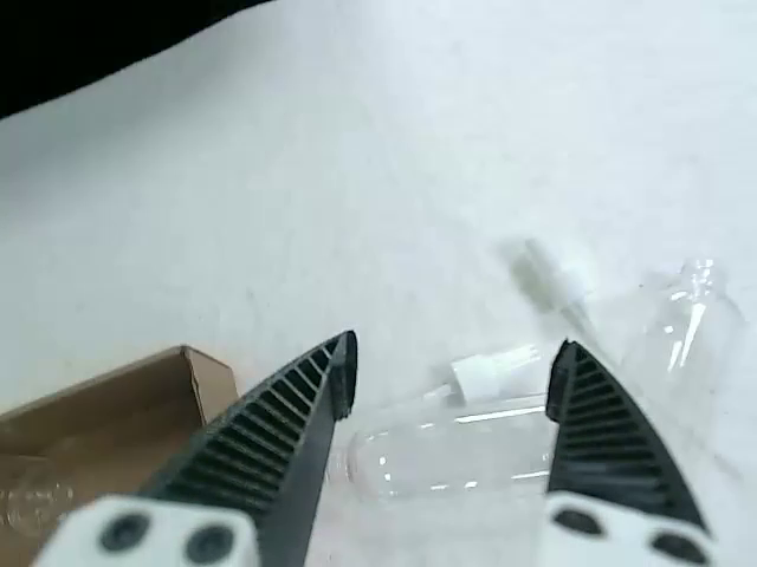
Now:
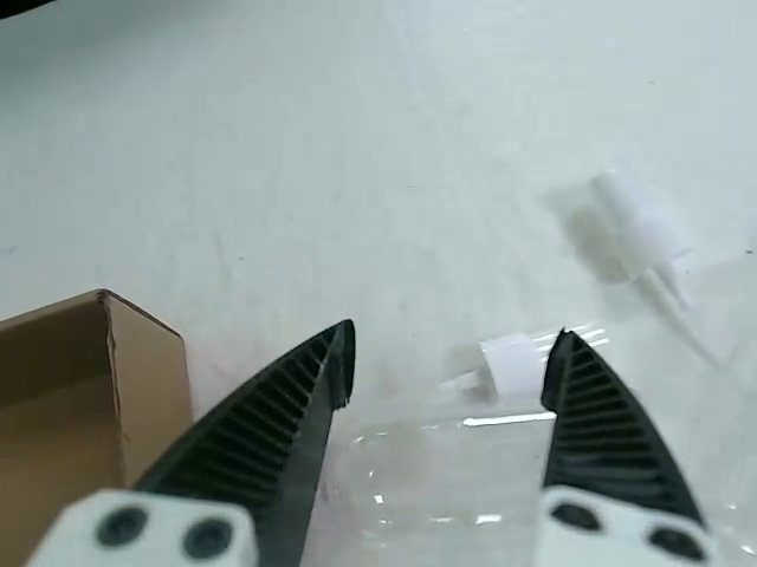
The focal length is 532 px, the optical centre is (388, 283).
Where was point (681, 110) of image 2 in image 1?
[594, 174]
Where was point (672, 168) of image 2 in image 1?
[586, 222]
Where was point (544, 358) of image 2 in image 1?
[497, 371]
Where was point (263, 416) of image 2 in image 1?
on the gripper
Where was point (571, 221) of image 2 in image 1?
[513, 268]
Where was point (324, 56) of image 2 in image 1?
[317, 130]
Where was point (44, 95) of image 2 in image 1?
[82, 166]
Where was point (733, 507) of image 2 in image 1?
hidden
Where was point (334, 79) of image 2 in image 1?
[327, 151]
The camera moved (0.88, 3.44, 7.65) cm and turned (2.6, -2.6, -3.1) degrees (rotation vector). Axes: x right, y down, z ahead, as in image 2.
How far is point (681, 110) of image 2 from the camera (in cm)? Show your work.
In image 1: (594, 174)
Lens distortion: small
Corrected for the turn = (594, 174) rotated by (-2.6, 2.6, 3.1) degrees = (626, 209)
Parallax in y = 209 - 110 = 99 px
Pixels from centre = 209 - 283 = -74 px
Depth = (focal length * move down - pixels from centre * move ahead) / parallax = (532 * 3.44 - (-74) * 7.65) / 99 = (1830.08 - (-566.1)) / 99 = 2396.18 / 99 = 24.2 cm
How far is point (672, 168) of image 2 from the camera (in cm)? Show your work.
In image 1: (586, 222)
Lens distortion: small
Corrected for the turn = (586, 222) rotated by (-2.6, 2.6, 3.1) degrees = (616, 257)
Parallax in y = 257 - 168 = 89 px
Pixels from centre = 257 - 283 = -26 px
Depth = (focal length * move down - pixels from centre * move ahead) / parallax = (532 * 3.44 - (-26) * 7.65) / 89 = (1830.08 - (-198.9)) / 89 = 2028.98 / 89 = 22.8 cm
